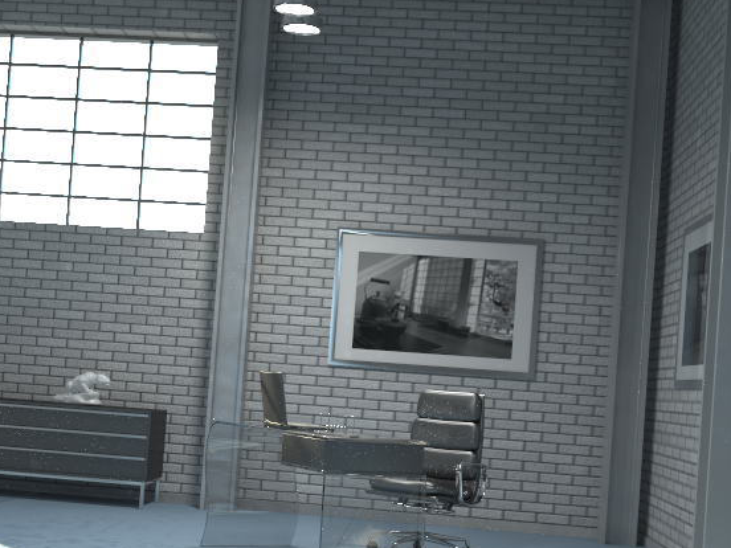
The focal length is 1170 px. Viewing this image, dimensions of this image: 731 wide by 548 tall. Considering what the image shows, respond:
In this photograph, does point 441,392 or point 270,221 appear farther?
point 270,221

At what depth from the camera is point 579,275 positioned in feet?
28.0

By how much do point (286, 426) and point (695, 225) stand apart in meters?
2.95

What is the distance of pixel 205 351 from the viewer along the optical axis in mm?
8604

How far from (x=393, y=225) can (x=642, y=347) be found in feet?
6.44

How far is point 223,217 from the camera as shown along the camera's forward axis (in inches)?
330

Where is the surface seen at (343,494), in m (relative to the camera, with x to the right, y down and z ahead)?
(-0.10, 1.04, 5.46)

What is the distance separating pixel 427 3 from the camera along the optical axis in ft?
28.8

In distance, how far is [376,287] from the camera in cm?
858

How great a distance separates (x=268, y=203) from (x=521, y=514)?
291 centimetres

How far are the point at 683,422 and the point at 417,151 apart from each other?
9.13 feet

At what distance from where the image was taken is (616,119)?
8.62m

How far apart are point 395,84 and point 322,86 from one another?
1.76 ft

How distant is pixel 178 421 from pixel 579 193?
336 cm

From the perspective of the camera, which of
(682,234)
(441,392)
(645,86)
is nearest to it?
(441,392)

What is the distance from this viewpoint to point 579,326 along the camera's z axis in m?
8.49

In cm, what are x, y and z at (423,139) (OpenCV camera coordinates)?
(42, -97, 868)

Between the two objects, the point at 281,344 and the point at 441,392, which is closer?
the point at 441,392

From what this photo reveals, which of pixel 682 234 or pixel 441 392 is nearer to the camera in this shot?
pixel 441 392

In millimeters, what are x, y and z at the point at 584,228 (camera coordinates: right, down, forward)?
(1569, -322, 8554)

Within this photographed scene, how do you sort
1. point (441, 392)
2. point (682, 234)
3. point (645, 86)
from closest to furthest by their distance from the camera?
point (441, 392), point (682, 234), point (645, 86)

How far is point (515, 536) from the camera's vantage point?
26.5 ft

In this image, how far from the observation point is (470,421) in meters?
6.87
